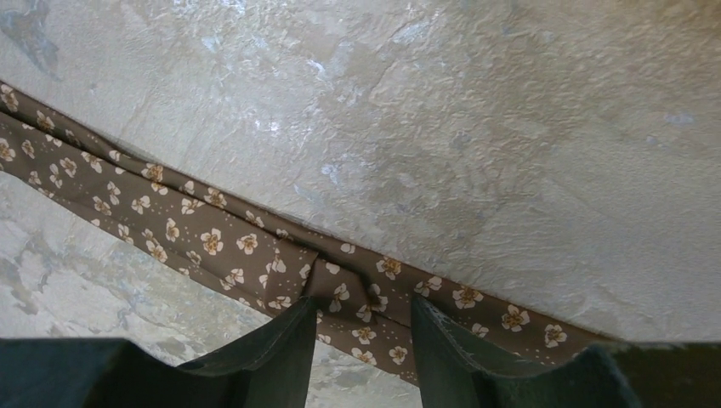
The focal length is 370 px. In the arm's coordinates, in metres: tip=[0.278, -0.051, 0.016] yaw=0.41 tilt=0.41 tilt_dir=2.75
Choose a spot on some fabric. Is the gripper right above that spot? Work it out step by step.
Fabric: at (244, 251)
Where the gripper would land: (366, 288)
Gap right in the image ≈ -0.056 m
Gap up in the image ≈ 0.009 m
Image right, in the arm's axes = (cos(yaw), sin(yaw)) = (cos(0.41), sin(0.41)) = (0.917, 0.399)
Image up, in the arm's axes = (-sin(yaw), cos(yaw)) = (-0.399, 0.917)
Move = gap right · image right + gap up · image up = -0.056 · (0.917, 0.399) + 0.009 · (-0.399, 0.917) = (-0.055, -0.014) m
New position = tip + move = (0.278, -0.051) + (-0.055, -0.014) = (0.223, -0.065) m
Distance to move = √((-0.055)² + (-0.014)²) = 0.057 m
Lined up (within 0.02 m)? 0.057 ≥ 0.02, so no
